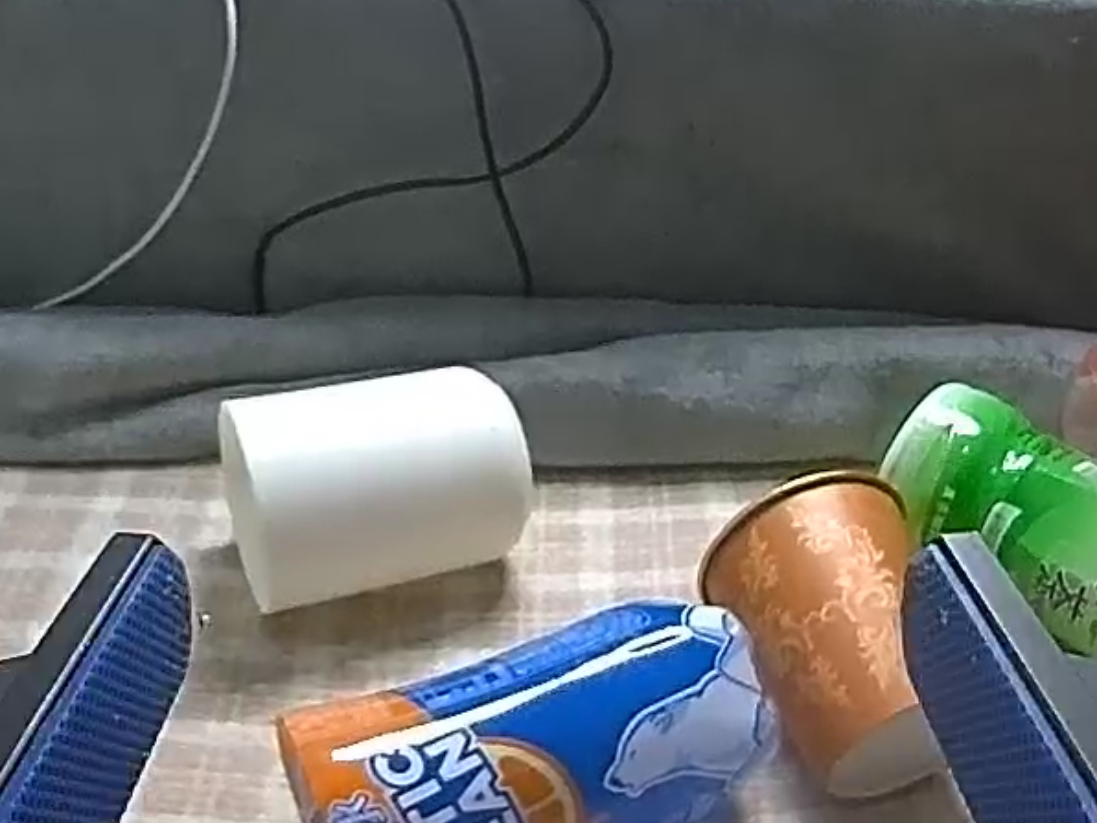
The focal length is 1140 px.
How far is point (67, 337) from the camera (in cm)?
43.6
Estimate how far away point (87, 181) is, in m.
0.45
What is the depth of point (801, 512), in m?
0.33
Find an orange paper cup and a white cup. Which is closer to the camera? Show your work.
Orange paper cup: at (808, 564), depth ≈ 31.4 cm
White cup: at (380, 481), depth ≈ 35.4 cm
Comparison: 31.4 < 35.4
Answer: orange paper cup
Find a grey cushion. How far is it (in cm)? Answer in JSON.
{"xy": [829, 124], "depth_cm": 45.2}
